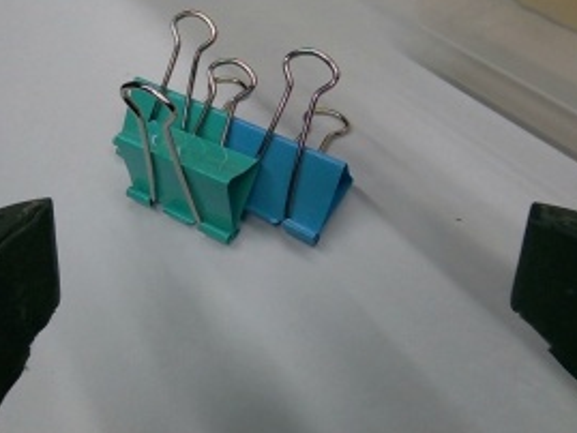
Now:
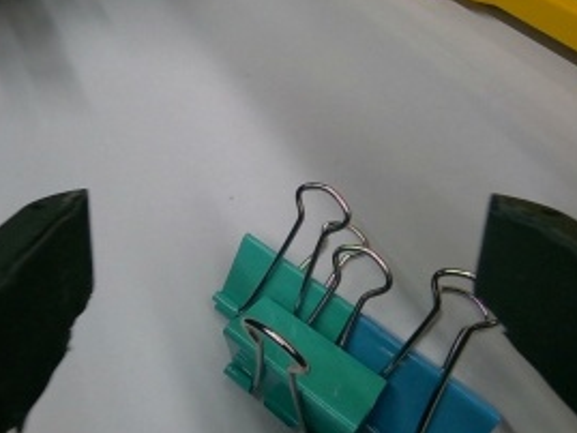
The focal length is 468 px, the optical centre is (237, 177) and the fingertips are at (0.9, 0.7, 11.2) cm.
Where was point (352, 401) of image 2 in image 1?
[228, 169]
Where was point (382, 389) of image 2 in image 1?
[255, 164]
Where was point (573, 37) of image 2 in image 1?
out of view
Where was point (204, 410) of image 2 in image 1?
[111, 228]
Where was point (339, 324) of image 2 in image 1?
[218, 129]
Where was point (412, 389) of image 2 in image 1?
[280, 165]
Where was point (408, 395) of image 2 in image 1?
[278, 173]
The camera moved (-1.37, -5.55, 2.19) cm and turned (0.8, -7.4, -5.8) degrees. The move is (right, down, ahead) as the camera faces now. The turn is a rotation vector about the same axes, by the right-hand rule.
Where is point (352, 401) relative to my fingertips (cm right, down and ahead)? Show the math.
Same point in image 1: (228, 169)
Lens distortion: small
With the camera's turn undone = (228, 169) rotated by (-0.8, 7.4, 5.8) degrees = (289, 178)
Disparity in y = 178 - 401 = -223 px
Pixels from centre = 178 - 177 = 1 px
Depth = (focal length * move down - pixels from centre * move ahead) / disparity = (468 * (-5.55) - 1 * 2.19) / (-223) = (-2597.4 - 2.19) / (-223) = -2599.59 / (-223) = 11.7 cm
Right of the camera = (x - centre x) * depth / focal length = (352 - 237) * 11.7 / 468 = 2.9 cm
Down from the camera = (y - centre y) * depth / focal length = (401 - 177) * 11.7 / 468 = 5.6 cm
Offset = (right, down, depth) - fingertips = (2.9, 5.6, 11.7) - (0.9, 0.7, 11.2) = (2.0, 4.9, 0.5) cm
Between the fingers? no
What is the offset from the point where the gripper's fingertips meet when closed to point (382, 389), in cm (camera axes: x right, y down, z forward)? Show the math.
Same point in image 1: (255, 164)
Lens distortion: small
With the camera's turn undone = (255, 164) rotated by (-0.8, 7.4, 5.8) degrees = (317, 175)
Disparity in y = 175 - 389 = -214 px
Pixels from centre = 175 - 177 = -2 px
Depth = (focal length * move down - pixels from centre * move ahead) / disparity = (468 * (-5.55) - (-2) * 2.19) / (-214) = (-2597.4 - (-4.38)) / (-214) = -2593.02 / (-214) = 12.1 cm
Right of the camera = (x - centre x) * depth / focal length = (382 - 237) * 12.1 / 468 = 3.7 cm
Down from the camera = (y - centre y) * depth / focal length = (389 - 177) * 12.1 / 468 = 5.5 cm
Offset = (right, down, depth) - fingertips = (3.7, 5.5, 12.1) - (0.9, 0.7, 11.2) = (2.8, 4.8, 0.9) cm
Between the fingers? no
